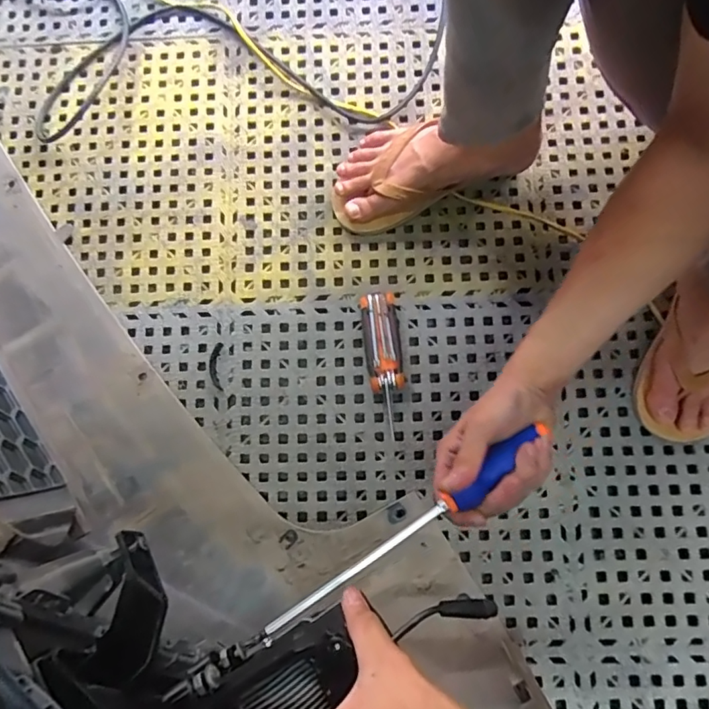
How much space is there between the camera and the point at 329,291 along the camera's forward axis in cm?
62.6

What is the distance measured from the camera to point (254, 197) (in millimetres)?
649

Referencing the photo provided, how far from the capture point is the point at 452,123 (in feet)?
1.631

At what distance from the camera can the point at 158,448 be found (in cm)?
59.3

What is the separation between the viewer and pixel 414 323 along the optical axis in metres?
0.611

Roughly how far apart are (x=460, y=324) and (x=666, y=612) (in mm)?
379

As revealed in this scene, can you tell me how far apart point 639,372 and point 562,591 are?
0.849ft

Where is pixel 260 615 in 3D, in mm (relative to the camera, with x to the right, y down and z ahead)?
(-99, 275, 532)

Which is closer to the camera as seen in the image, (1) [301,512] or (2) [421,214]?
(1) [301,512]

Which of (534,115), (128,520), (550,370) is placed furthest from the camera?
(128,520)

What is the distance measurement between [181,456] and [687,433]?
0.568m

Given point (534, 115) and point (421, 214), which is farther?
point (421, 214)

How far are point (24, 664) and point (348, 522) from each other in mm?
313

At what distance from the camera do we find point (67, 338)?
61.6cm

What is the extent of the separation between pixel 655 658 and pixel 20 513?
651 millimetres

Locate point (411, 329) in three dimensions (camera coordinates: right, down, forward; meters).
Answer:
(0.068, -0.030, 0.609)

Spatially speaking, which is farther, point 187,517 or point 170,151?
point 170,151

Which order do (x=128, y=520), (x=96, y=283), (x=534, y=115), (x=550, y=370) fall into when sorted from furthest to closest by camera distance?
(x=96, y=283), (x=128, y=520), (x=534, y=115), (x=550, y=370)

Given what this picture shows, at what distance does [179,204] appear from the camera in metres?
0.649

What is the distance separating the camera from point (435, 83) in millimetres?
672

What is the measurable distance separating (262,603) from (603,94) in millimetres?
749

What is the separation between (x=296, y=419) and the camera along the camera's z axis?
0.596 m

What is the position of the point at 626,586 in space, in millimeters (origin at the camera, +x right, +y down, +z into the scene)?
(293, 251, 545)
